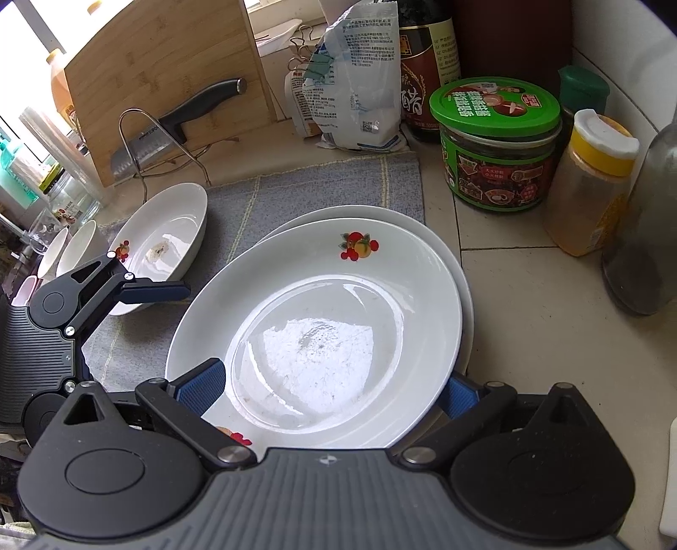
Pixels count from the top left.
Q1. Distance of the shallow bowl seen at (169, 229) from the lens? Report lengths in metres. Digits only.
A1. 0.348

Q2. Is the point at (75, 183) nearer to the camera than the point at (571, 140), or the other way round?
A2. point at (571, 140)

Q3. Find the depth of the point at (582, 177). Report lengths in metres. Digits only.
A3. 0.136

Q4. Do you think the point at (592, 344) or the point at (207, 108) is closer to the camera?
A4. point at (592, 344)

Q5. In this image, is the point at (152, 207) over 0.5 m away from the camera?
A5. No.

